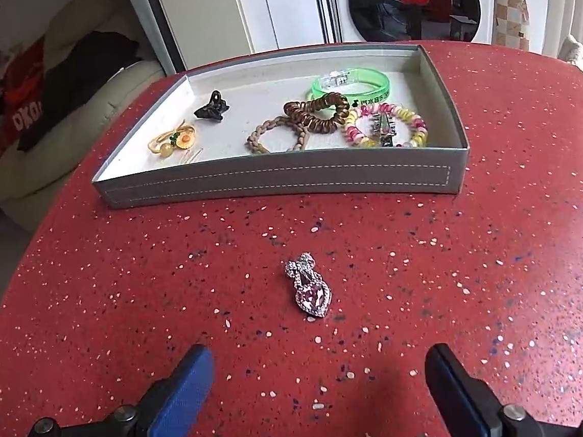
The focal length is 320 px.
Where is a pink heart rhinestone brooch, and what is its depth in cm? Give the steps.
Position in the image: (313, 296)
Edge pixels: (294, 260), (324, 316)
Span in pixels = √((324 − 294)² + (316 − 260)²) = 64 px
Real span ≈ 3.2 cm
Distance from the camera = focal length × real span / span in pixels = 320 × 3.2 / 64 = 16.0 cm
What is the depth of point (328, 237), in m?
0.185
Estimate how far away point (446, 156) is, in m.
0.163
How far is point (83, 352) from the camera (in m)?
0.167
